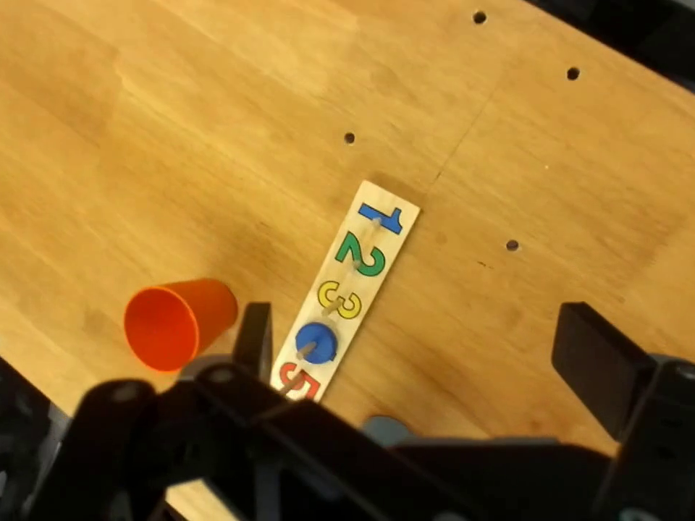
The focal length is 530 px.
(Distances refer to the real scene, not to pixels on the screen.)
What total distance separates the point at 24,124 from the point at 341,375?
0.426 meters

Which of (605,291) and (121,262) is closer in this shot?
(605,291)

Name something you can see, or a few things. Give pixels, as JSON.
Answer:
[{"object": "cups", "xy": [183, 321]}]

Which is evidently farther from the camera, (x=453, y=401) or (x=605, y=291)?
(x=453, y=401)

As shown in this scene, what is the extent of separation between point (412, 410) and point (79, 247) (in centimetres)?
38.3

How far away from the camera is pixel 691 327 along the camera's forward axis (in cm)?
39.7

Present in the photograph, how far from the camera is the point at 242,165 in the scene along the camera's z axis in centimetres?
48.3

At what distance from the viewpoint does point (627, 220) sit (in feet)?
1.304

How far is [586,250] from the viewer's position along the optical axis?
1.342 feet

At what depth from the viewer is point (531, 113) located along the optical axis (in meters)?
0.404

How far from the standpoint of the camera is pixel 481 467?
9.0 cm

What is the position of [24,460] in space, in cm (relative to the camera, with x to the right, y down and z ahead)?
(-64.2, 39.8, 102.4)

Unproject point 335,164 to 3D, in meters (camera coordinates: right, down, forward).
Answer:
(-0.011, -0.082, 0.456)

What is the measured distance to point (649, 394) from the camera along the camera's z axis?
105mm

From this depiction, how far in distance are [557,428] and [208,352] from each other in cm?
32.7

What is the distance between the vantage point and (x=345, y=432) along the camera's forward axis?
0.089 metres

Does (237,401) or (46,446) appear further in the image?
(46,446)

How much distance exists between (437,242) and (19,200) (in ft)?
1.502
